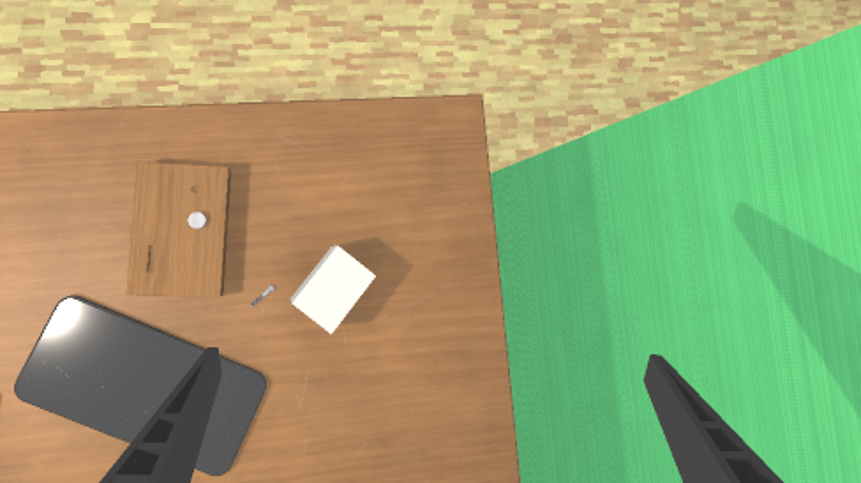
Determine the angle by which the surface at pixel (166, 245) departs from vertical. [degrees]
90
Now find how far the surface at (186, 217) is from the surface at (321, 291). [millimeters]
108
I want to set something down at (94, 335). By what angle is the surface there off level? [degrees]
0
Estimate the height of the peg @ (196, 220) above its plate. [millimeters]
7
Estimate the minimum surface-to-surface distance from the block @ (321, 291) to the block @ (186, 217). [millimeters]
48
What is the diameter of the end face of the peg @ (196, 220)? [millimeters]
11
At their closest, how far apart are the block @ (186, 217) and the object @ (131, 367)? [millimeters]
16
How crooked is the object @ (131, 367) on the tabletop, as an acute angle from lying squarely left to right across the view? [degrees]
24
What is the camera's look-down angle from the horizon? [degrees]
76
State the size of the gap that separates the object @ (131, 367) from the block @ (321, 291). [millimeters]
54
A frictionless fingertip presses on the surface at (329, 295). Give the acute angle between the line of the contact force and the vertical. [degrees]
0
